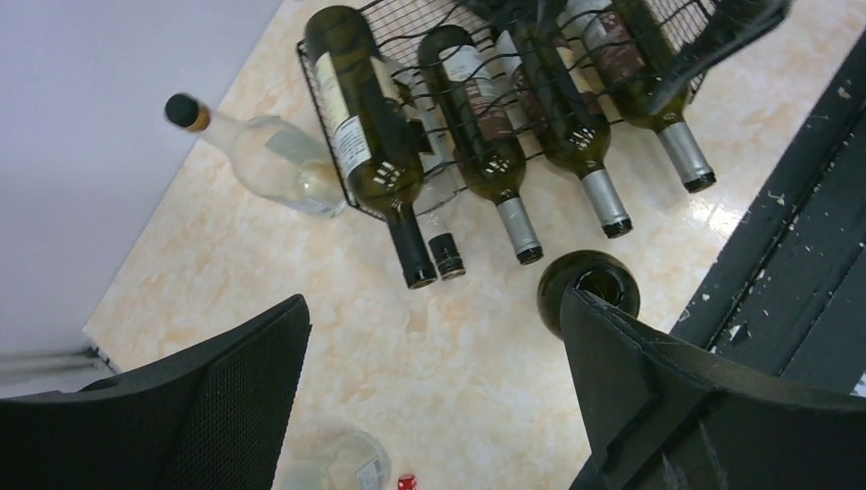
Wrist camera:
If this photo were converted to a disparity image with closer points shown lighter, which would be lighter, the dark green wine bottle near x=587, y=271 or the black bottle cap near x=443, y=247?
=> the dark green wine bottle
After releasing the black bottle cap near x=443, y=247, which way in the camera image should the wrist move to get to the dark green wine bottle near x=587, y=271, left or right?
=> right
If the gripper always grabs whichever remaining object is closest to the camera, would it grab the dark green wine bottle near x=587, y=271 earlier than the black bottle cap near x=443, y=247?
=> yes
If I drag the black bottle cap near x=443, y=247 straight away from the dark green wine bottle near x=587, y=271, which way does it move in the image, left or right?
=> left
